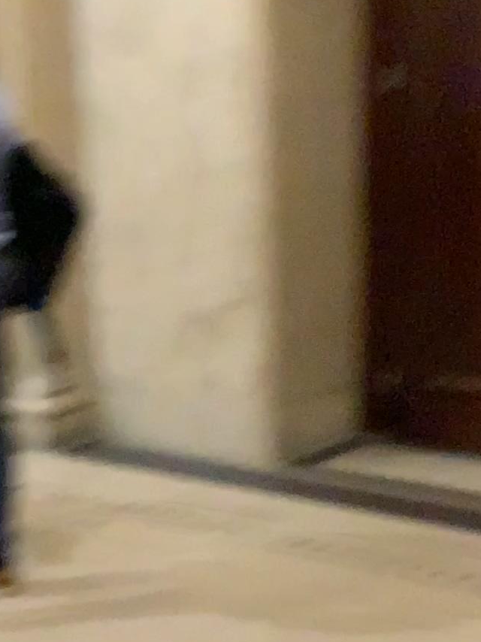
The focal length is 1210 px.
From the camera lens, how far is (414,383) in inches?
195

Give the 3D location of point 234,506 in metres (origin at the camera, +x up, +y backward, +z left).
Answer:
(-0.65, -4.25, 0.02)

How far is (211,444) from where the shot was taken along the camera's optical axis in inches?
192

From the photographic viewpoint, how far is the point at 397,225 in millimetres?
4869

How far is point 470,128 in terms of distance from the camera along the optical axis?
15.2 feet

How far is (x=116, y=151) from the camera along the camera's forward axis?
4.85 metres

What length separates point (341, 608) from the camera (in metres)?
3.38

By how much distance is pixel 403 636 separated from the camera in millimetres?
3186

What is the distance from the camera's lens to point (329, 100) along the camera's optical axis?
185 inches

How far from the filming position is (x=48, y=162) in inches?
197
